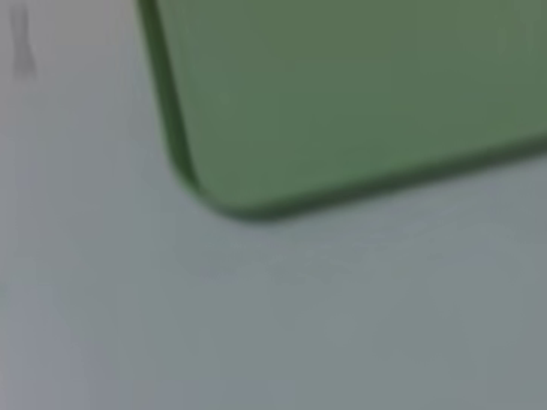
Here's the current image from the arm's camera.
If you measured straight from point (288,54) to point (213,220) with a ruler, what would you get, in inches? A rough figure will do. About 4 in.
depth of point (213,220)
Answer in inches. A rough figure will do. About 16 in.
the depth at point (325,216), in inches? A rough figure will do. About 16 in.
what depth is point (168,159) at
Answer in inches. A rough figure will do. About 16 in.
